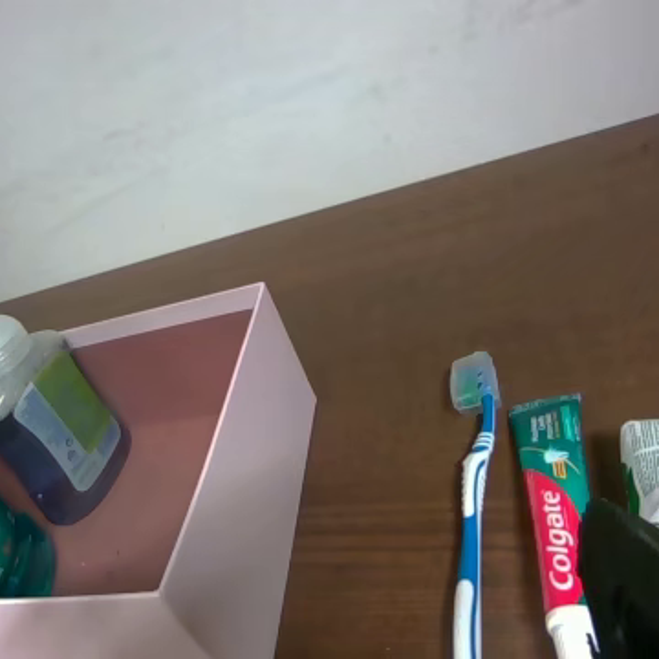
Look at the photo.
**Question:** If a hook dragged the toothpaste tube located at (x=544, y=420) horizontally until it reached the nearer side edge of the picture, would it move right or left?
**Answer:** right

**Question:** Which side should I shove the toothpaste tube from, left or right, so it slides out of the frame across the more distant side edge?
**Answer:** right

